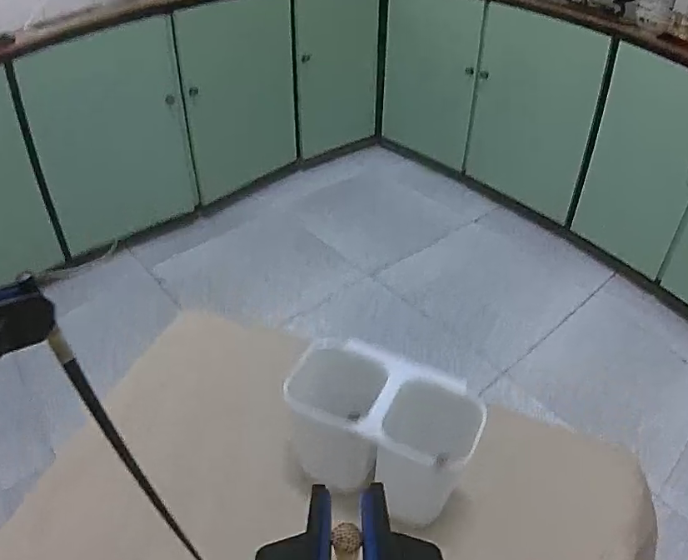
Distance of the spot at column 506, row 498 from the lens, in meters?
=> ~0.437 meters.
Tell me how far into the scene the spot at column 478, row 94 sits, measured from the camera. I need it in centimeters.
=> ~172.2 centimeters.
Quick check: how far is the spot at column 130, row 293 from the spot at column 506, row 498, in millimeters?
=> ~1309 millimeters.
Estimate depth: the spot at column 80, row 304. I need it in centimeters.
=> ~142.4 centimeters.
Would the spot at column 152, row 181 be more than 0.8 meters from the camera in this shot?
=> Yes.
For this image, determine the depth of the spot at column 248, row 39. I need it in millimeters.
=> ~1554 millimeters.
